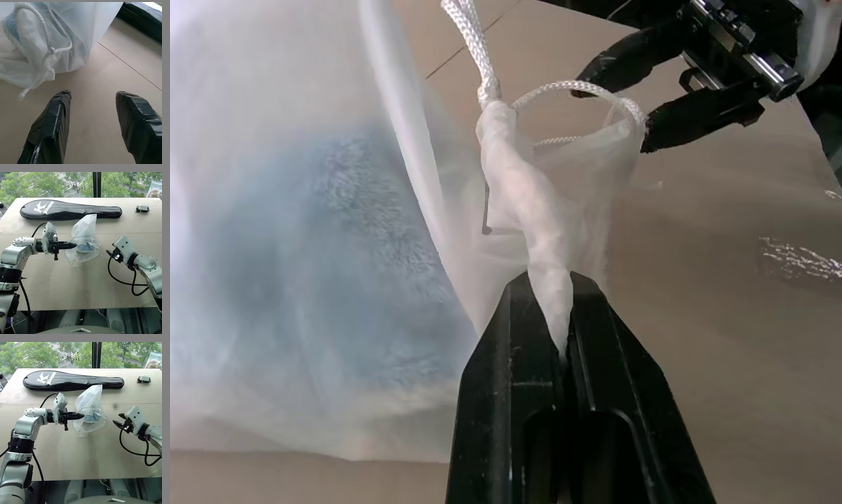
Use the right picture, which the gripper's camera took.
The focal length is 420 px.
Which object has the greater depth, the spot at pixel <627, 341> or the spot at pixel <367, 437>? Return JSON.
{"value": "spot at pixel <367, 437>"}
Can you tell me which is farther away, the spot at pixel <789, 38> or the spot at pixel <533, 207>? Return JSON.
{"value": "spot at pixel <789, 38>"}
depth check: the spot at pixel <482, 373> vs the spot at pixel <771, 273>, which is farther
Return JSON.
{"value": "spot at pixel <771, 273>"}
